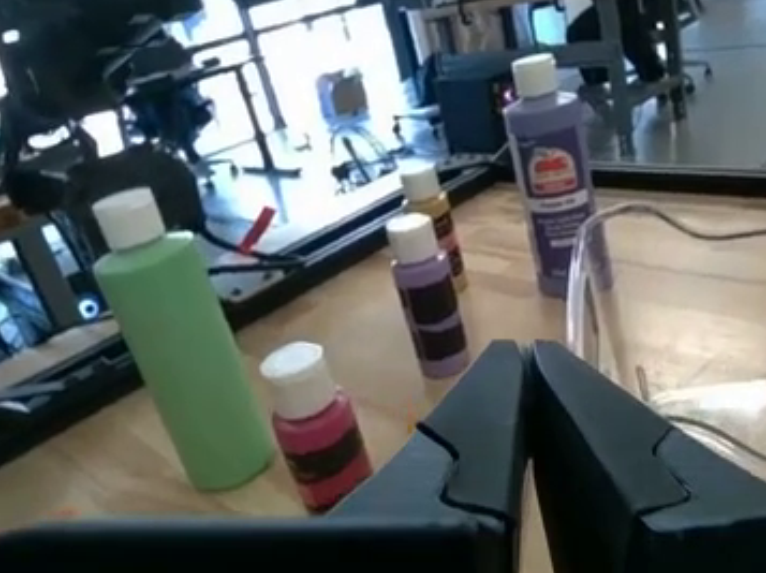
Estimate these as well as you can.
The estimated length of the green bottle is 16.3 cm.
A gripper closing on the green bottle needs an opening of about 4.8 cm.
